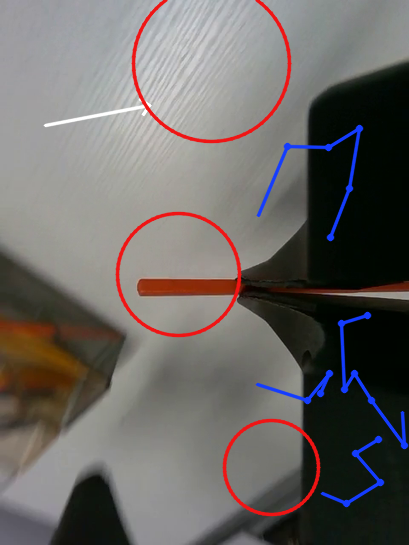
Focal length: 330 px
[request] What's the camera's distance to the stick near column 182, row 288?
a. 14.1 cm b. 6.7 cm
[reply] a
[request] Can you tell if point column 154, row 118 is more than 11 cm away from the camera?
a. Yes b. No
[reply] a
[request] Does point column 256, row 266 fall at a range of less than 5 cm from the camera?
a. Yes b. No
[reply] b
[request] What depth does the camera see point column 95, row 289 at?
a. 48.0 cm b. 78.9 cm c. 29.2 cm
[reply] c
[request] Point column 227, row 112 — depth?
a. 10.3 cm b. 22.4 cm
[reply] b
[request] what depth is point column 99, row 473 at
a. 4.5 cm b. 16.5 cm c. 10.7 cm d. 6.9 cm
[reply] b
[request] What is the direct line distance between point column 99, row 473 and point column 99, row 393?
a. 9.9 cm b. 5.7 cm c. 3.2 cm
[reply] a
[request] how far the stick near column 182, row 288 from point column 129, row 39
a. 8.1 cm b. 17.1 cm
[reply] b
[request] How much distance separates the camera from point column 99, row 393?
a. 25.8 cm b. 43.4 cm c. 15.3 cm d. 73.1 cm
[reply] a
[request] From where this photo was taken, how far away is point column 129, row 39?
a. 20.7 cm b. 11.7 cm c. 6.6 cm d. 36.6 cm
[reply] a
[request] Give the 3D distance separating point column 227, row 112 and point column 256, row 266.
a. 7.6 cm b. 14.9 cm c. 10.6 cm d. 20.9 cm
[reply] b
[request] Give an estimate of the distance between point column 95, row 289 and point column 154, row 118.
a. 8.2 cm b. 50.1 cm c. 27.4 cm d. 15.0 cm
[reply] d
